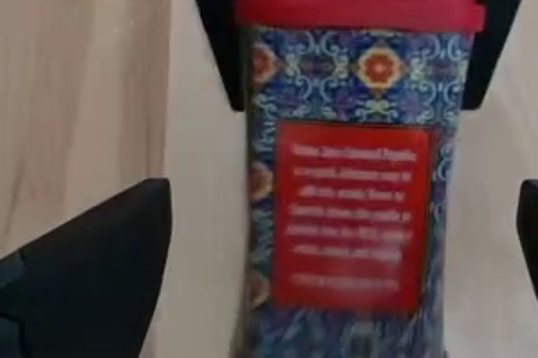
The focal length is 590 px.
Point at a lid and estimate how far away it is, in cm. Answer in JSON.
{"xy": [293, 4], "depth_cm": 10.5}
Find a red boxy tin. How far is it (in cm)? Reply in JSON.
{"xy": [361, 44], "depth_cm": 10.5}
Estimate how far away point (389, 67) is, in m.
0.10
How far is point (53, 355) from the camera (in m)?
0.06
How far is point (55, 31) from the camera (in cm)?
33.1
